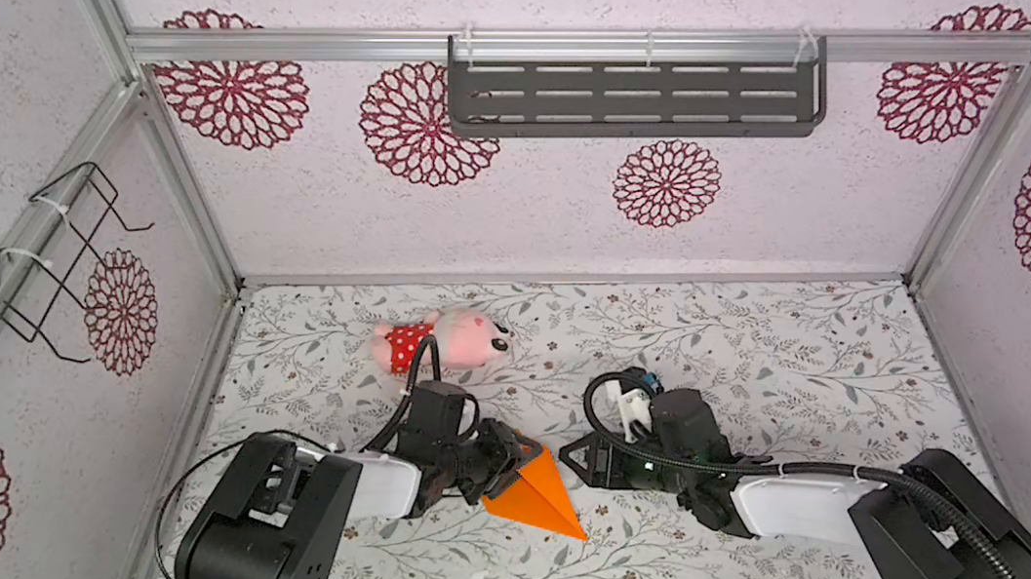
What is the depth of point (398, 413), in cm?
81.9
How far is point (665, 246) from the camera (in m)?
1.248
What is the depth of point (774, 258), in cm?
126.8
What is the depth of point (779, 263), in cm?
127.3
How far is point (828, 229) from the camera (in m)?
1.220
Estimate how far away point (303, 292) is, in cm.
122.6
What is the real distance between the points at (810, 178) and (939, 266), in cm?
29.8
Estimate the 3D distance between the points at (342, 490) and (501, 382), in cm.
57.1
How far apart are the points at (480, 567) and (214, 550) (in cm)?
45.4
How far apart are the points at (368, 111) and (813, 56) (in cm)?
61.2
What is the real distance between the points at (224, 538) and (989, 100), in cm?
111.7
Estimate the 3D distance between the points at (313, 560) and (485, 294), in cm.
74.1
